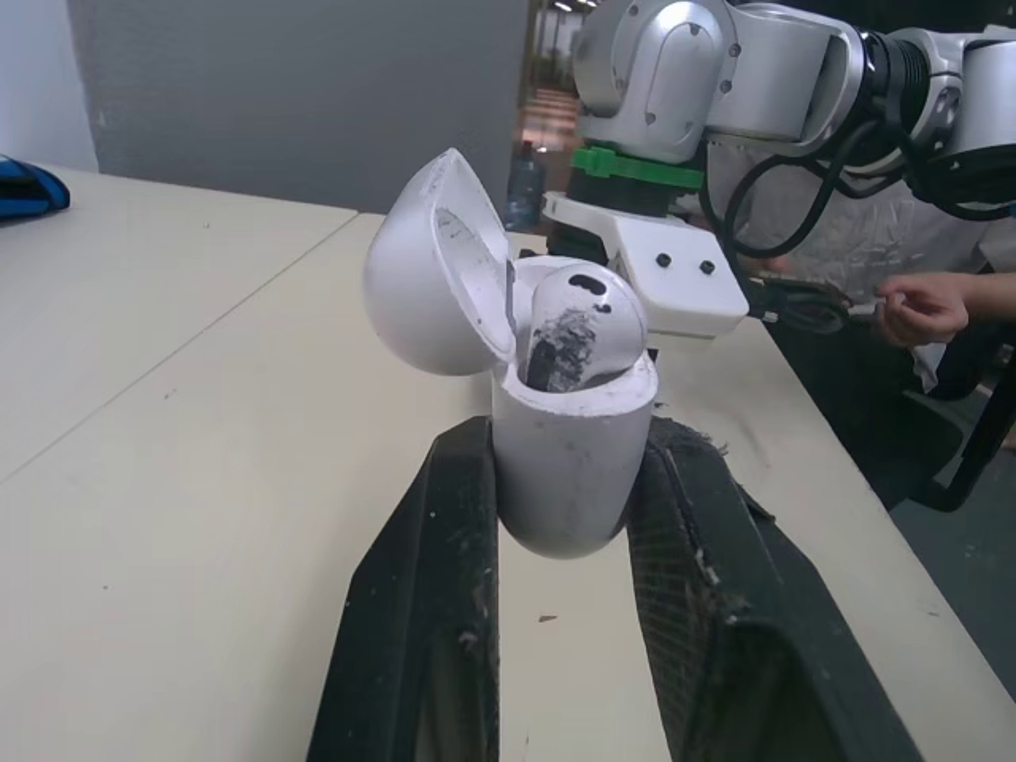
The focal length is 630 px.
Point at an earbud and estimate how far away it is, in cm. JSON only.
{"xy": [588, 334], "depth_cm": 7.1}
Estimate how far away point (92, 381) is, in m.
0.316
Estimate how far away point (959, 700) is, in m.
0.206
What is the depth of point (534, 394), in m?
0.071
